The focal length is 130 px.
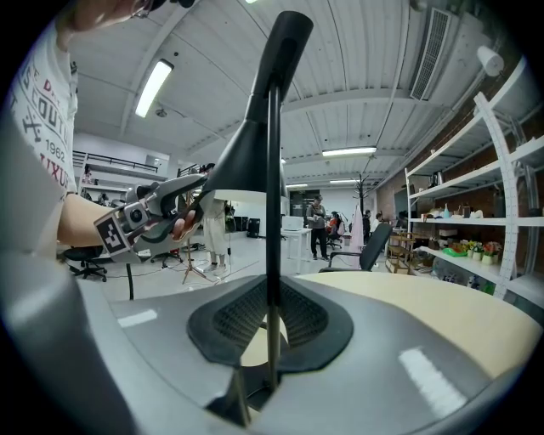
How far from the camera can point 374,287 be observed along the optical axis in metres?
0.401

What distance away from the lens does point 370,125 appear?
186.5 cm

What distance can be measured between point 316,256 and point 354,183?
356.8 cm

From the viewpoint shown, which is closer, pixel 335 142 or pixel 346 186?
pixel 335 142

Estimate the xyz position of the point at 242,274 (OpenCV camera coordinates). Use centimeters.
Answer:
(-55.0, 104.5, 207.2)

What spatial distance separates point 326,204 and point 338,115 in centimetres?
377.2

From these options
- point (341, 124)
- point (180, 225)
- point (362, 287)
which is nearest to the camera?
point (180, 225)

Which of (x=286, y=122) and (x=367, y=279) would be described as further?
(x=286, y=122)

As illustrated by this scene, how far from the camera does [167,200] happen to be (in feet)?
0.550

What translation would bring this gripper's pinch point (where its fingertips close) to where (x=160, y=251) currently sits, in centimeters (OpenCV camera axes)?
(-14.8, -0.4, 3.0)

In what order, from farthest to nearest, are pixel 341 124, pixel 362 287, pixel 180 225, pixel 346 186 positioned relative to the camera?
pixel 346 186
pixel 341 124
pixel 362 287
pixel 180 225

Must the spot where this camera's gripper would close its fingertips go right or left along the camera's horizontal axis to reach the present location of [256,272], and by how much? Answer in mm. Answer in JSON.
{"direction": "left", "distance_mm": 325}

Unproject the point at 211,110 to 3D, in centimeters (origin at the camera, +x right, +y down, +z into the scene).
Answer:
(-113.8, -189.4, 178.7)

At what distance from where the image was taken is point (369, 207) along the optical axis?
15.279ft

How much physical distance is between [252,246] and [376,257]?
3.645 meters

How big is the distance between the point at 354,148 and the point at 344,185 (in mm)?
2810

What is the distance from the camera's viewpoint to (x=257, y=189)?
12.6 centimetres

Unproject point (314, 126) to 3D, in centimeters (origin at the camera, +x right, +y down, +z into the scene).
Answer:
(83.2, -182.2, 225.7)

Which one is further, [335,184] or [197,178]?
[335,184]

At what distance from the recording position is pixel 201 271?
1953mm

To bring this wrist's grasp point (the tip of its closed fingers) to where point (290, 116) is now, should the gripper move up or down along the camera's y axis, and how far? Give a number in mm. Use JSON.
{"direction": "up", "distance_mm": 1886}

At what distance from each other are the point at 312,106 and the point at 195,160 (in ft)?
11.895

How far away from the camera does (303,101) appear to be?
158.0 cm

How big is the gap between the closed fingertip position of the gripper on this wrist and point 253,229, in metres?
5.495

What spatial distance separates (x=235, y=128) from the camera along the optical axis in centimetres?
223.7

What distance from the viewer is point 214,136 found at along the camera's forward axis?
8.350 ft

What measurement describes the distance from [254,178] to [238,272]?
7.807 ft
